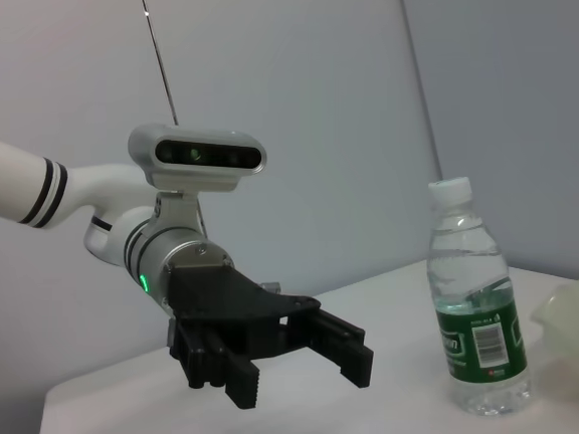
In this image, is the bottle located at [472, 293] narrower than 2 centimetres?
Nope.
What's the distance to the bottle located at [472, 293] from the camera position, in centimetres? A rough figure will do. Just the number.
45
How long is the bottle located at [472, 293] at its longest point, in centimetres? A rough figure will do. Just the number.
18
